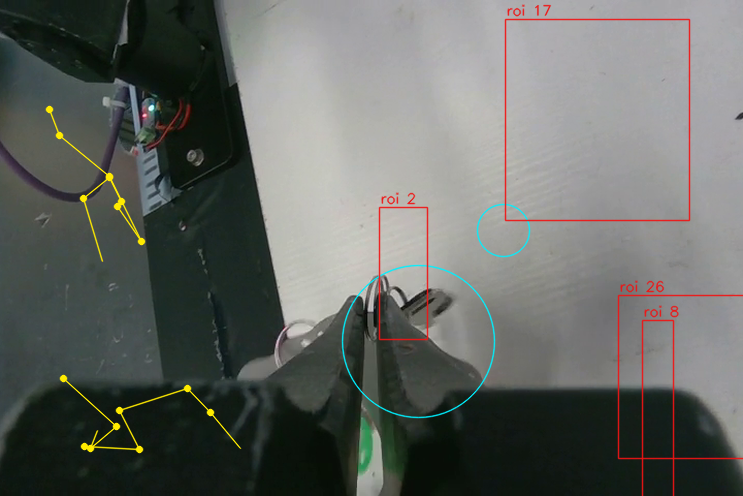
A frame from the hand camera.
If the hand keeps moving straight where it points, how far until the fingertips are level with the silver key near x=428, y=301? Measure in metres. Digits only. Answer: 0.057
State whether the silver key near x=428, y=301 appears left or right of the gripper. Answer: right
